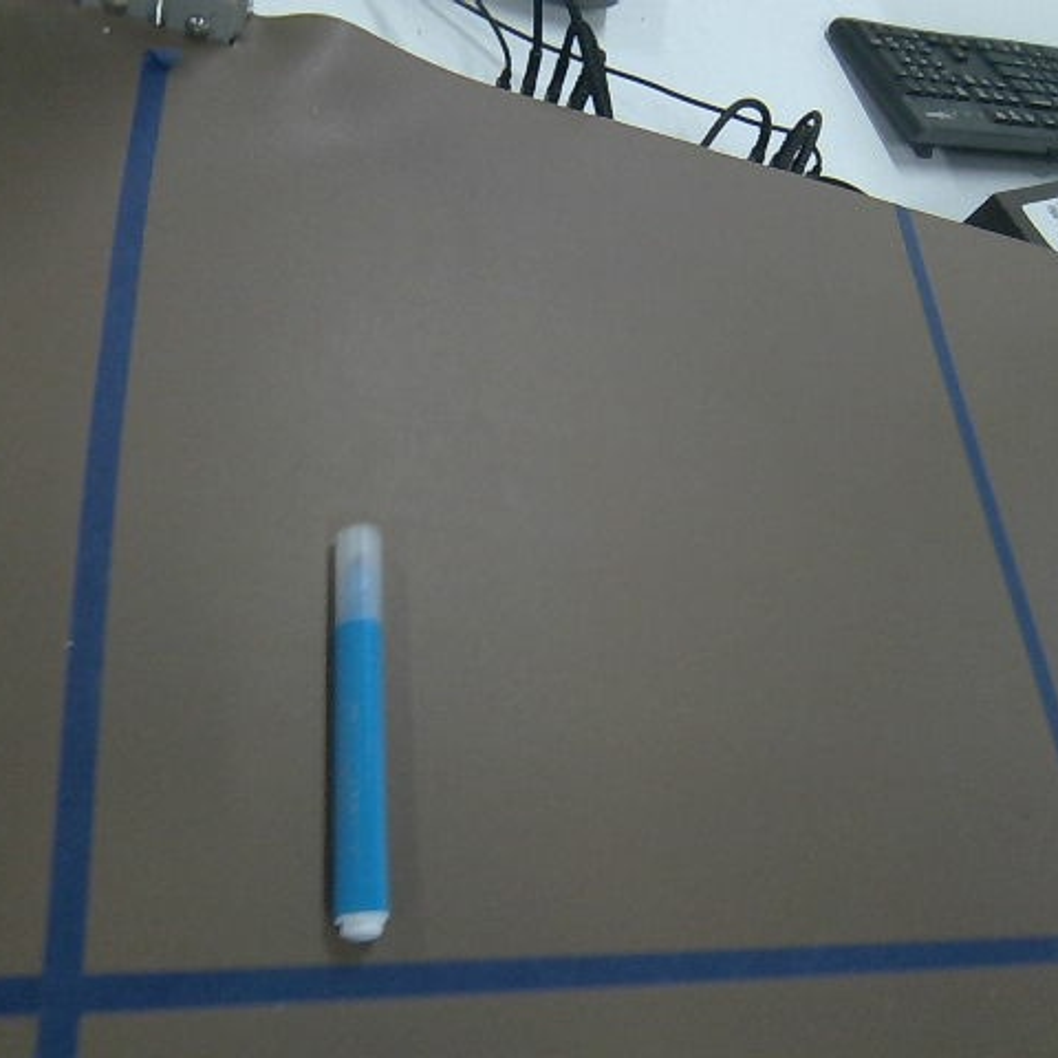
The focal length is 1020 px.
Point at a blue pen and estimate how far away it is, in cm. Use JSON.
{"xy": [360, 673], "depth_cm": 32.4}
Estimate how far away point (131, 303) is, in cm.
36.6
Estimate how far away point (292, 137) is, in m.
0.430
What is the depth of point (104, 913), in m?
0.279
